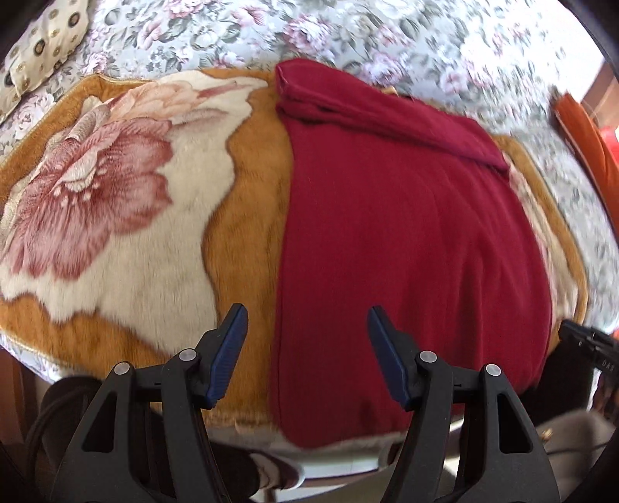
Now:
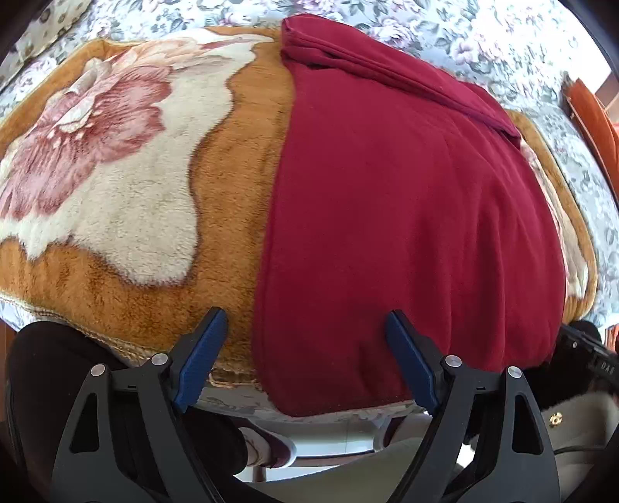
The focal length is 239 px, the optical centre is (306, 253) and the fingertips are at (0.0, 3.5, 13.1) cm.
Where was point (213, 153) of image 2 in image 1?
[222, 232]
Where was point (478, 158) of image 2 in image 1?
[465, 209]
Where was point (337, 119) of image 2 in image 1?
[333, 190]
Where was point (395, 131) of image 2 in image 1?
[387, 196]
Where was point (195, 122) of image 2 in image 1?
[201, 196]
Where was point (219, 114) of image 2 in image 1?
[222, 187]
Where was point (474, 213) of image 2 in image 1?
[457, 271]
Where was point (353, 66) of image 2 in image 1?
[347, 121]
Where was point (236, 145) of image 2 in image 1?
[242, 222]
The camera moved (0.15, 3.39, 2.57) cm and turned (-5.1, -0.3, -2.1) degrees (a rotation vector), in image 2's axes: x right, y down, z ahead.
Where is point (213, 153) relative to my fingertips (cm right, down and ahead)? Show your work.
Same point in image 1: (222, 232)
Lens distortion: too large to triangulate
Estimated depth ≈ 14.0 cm
Right of the camera ≈ -6.2 cm
Down from the camera ≈ -6.7 cm
From the fingertips = (right, down, depth) − fingertips = (-6.2, -6.7, 14.0) − (0.0, 3.5, 13.1) = (-6.2, -10.2, 0.9) cm
Would the fingertips close on that exact spot? no
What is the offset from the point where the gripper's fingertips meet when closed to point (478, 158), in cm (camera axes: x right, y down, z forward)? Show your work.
Same point in image 1: (465, 209)
Lens distortion: too large to triangulate
Estimated depth ≈ 16.9 cm
Right of the camera ≈ 16.2 cm
Down from the camera ≈ -9.0 cm
From the fingertips = (right, down, depth) − fingertips = (16.2, -9.0, 16.9) − (0.0, 3.5, 13.1) = (16.2, -12.5, 3.8) cm
Would the fingertips close on that exact spot? no
